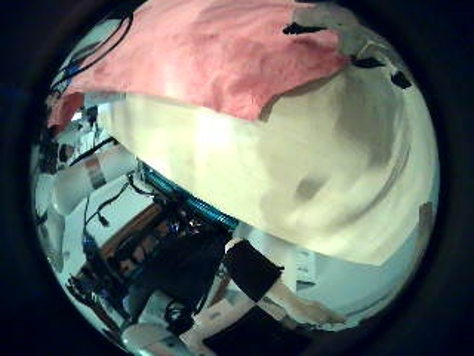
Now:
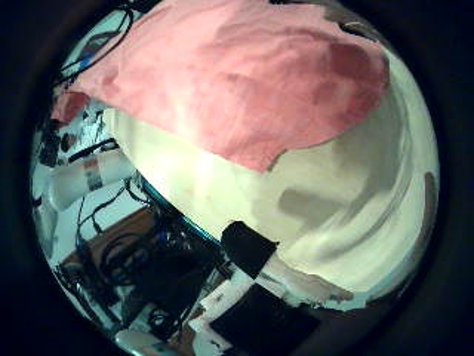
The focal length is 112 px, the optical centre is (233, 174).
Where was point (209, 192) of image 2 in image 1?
[207, 159]
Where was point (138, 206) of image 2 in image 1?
[146, 204]
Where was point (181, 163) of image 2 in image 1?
[177, 136]
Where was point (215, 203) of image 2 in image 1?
[215, 171]
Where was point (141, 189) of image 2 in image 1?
[145, 181]
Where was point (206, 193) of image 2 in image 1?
[205, 161]
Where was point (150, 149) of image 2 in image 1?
[147, 132]
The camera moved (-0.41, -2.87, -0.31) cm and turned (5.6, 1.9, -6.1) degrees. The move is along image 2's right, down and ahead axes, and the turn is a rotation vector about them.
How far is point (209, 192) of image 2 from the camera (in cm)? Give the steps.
In image 1: (207, 159)
Lens distortion: small
Without the rotation = (207, 159) rotated by (-5.6, -1.9, 6.1) degrees = (204, 167)
Parallax in y = 167 - 192 = -25 px
Pixels from centre = 167 - 174 = -7 px
Depth = (focal length * move down - pixels from centre * move ahead) / parallax = (112 * (-2.87) - (-7) * (-0.31)) / (-25) = (-321.44 - 2.17) / (-25) = -323.61 / (-25) = 12.9 cm
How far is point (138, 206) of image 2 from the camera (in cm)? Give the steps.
In image 1: (146, 204)
Lens distortion: too large to triangulate
Depth by eye ~ 127.3 cm
